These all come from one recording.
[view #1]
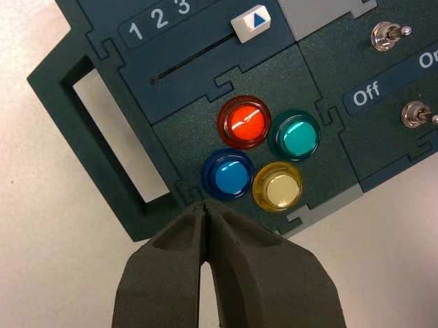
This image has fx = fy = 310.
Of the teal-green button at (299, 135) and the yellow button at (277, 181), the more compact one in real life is the teal-green button.
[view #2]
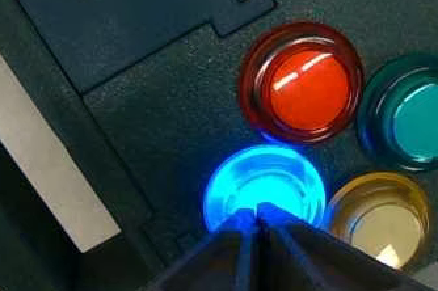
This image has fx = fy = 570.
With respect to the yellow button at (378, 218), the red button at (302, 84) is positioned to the left in the frame.
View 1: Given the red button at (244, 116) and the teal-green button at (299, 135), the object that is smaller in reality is the teal-green button.
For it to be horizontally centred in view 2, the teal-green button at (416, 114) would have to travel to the left.
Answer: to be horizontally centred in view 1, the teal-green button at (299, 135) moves left.
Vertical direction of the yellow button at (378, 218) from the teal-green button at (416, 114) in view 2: down
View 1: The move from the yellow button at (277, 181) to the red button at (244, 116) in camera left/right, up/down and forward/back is 2.2 centimetres to the left, 3.8 centimetres up and 1.0 centimetres back.
